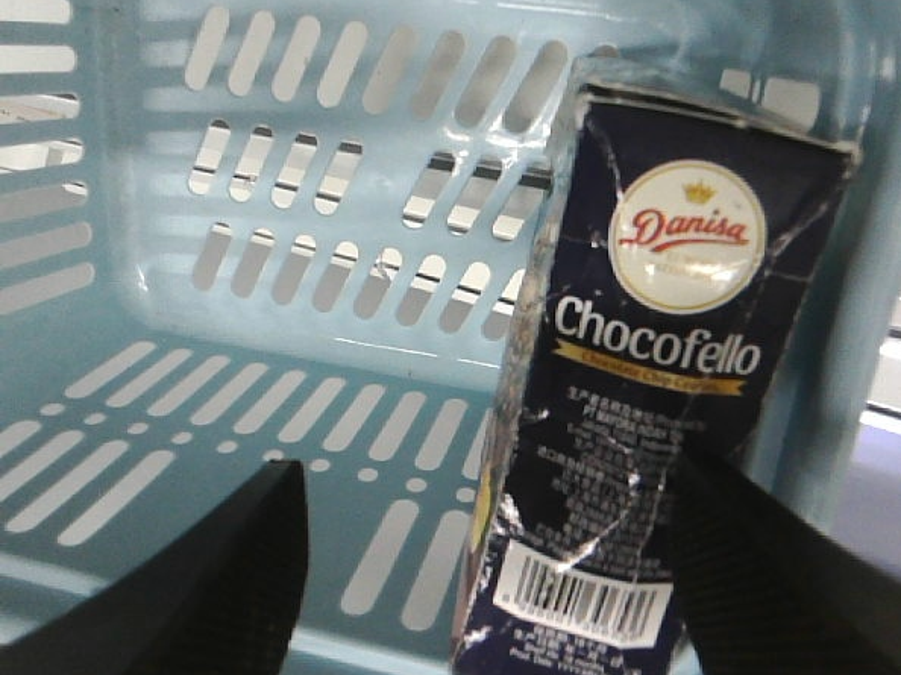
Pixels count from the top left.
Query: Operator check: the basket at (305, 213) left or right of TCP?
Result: left
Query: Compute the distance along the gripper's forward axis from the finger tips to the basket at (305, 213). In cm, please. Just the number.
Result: 19
